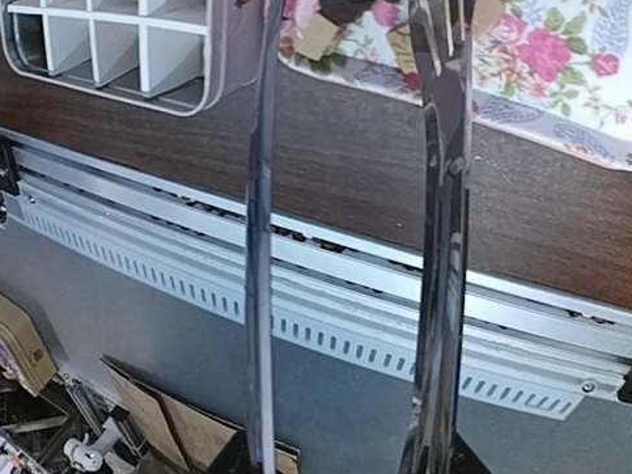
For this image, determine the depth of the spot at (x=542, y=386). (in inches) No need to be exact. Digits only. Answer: 12
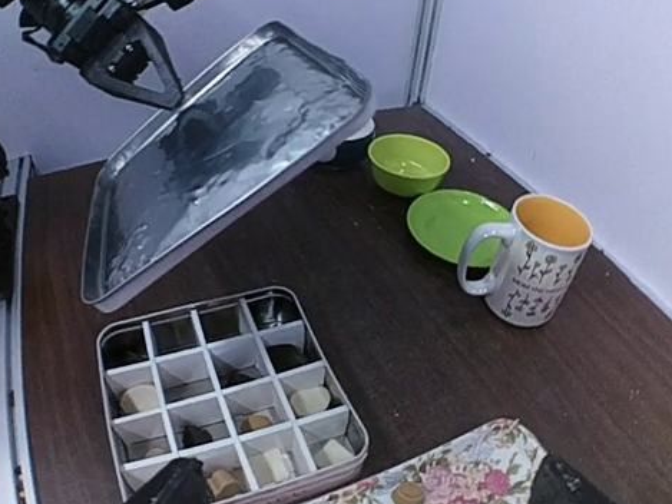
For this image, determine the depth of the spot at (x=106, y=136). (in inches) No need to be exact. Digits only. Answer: 28
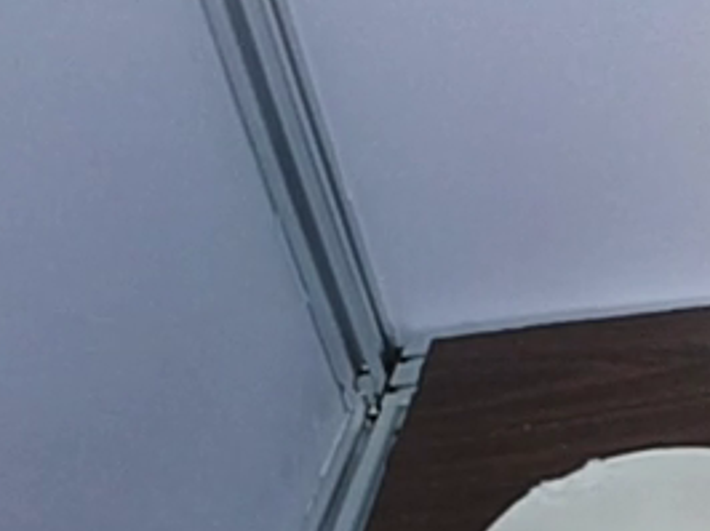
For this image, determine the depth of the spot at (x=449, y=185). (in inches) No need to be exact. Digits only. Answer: 19
